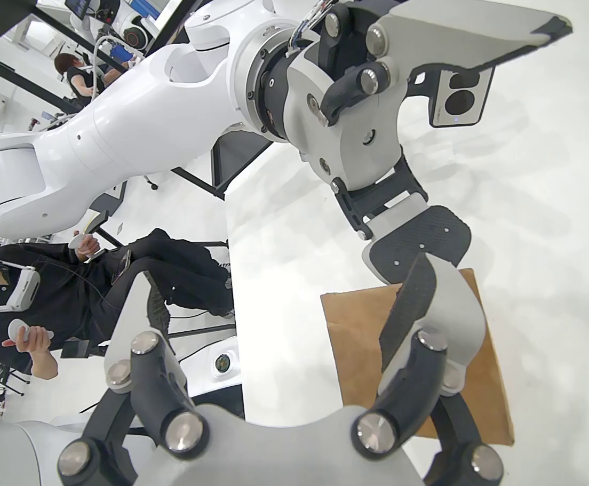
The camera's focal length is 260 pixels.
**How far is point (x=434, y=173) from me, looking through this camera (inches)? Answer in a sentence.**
In this image, the depth of point (x=434, y=173) is roughly 9.9 in.

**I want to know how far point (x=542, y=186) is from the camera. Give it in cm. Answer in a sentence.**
Relative to the camera, point (x=542, y=186) sits at a depth of 19.4 cm.

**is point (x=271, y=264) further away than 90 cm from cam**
no

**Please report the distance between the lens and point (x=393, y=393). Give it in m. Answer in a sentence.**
The z-distance from the camera to point (x=393, y=393) is 0.068 m.

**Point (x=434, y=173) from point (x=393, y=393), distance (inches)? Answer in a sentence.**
A string stretched from point (x=434, y=173) to point (x=393, y=393) would measure 9.5 in.

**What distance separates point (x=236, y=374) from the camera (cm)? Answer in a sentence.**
In this image, the depth of point (x=236, y=374) is roughly 61.8 cm.

